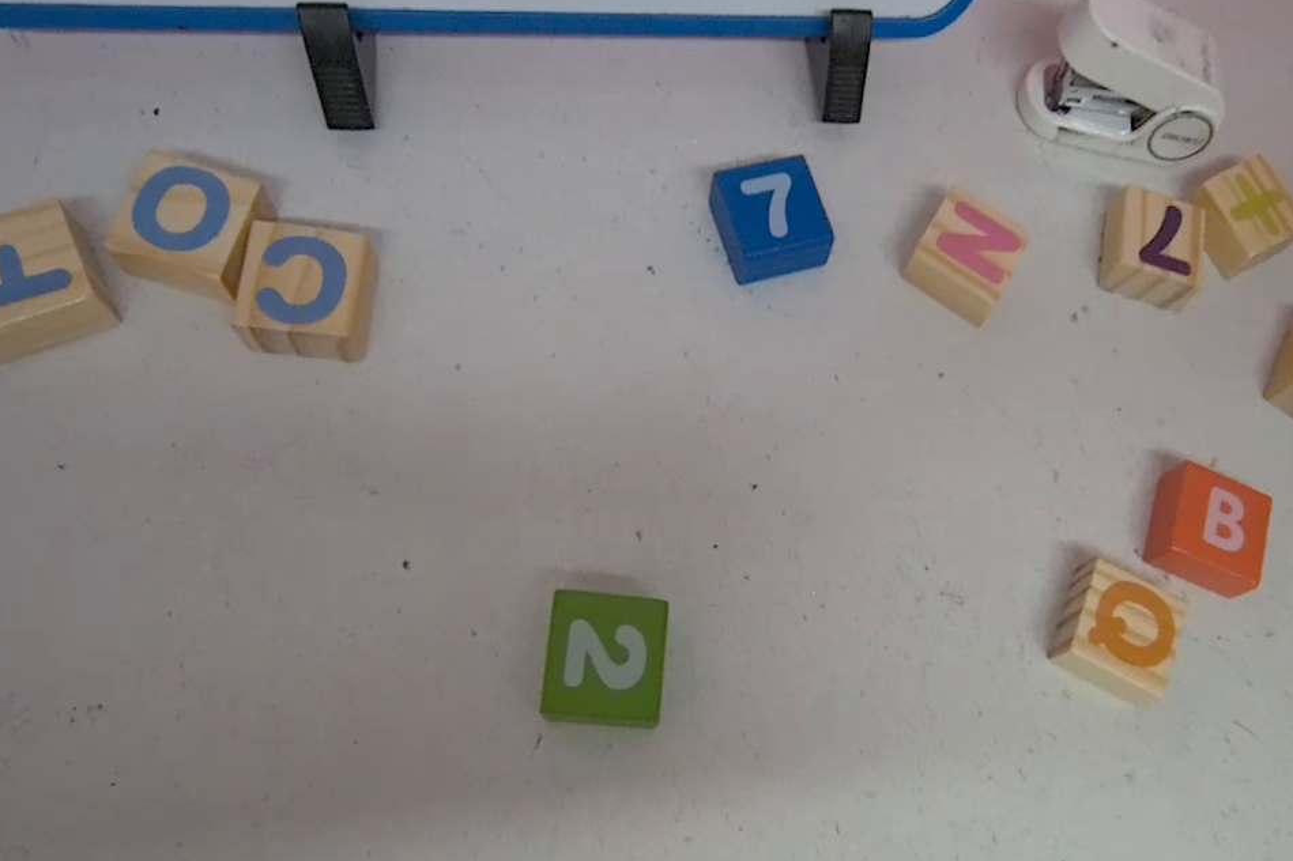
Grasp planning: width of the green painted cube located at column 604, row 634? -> 2.9 cm
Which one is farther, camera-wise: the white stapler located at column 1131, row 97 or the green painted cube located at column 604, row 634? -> The white stapler
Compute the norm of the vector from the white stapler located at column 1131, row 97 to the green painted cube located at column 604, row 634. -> 23.9 cm
